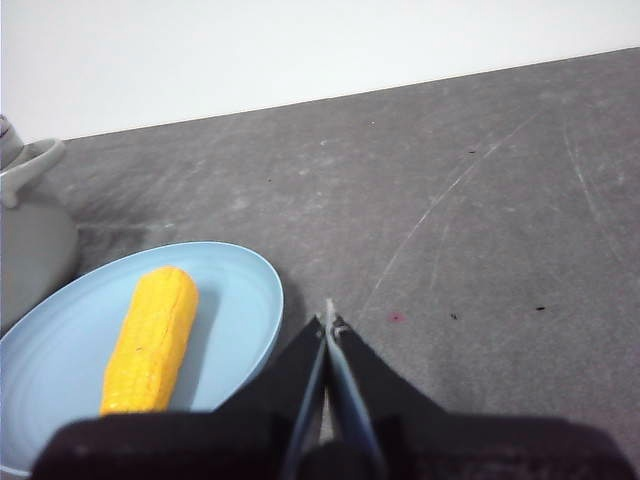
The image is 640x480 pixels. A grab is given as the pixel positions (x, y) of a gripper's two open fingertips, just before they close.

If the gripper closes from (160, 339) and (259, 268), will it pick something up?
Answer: No

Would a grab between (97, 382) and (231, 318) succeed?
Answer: Yes

